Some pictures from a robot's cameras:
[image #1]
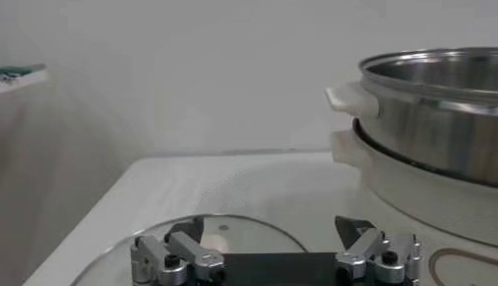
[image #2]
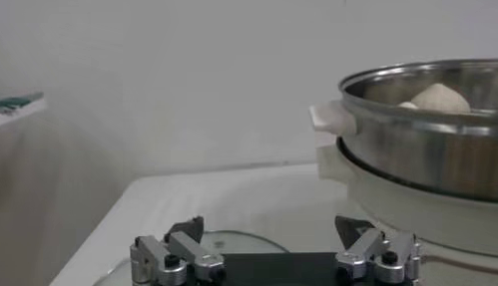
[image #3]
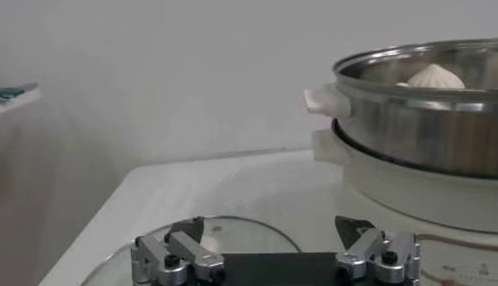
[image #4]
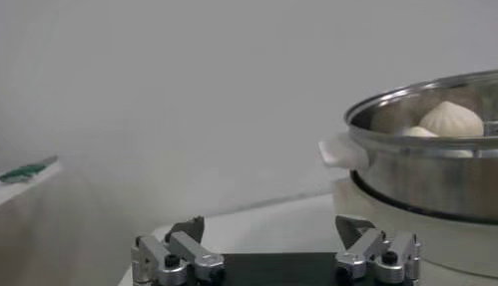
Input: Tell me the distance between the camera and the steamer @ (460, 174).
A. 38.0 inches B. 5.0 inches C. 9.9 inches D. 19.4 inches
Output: C
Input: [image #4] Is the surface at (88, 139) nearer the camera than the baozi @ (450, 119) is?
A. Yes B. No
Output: B
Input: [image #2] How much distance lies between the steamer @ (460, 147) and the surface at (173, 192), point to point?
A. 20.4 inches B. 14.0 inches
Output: A
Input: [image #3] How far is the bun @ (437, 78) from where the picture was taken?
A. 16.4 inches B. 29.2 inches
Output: A
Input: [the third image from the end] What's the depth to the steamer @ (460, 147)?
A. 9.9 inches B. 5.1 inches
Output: A
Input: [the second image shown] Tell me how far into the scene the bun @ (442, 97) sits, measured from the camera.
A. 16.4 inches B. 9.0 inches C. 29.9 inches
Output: A
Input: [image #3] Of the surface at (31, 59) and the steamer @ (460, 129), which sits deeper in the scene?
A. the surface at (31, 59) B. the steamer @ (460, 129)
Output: A
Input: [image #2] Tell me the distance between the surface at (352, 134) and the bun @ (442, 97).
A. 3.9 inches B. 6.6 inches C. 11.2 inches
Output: B
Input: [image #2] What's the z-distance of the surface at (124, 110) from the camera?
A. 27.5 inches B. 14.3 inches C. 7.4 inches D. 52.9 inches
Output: A
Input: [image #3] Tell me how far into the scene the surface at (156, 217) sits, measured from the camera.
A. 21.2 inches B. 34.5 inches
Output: A
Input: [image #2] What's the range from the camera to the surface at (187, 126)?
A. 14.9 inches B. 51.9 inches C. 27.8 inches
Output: C
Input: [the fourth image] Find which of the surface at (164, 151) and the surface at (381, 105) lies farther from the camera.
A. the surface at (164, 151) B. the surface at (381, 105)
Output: A
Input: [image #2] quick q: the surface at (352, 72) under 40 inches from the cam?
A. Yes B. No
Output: A
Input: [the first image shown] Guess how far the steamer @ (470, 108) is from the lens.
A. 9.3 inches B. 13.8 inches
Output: A
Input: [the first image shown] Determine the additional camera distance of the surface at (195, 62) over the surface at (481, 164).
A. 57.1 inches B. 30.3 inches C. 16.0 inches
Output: C
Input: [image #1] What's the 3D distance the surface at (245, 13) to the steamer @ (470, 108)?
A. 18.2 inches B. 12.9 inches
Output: A
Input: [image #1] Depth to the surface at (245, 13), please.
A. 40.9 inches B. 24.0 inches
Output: B
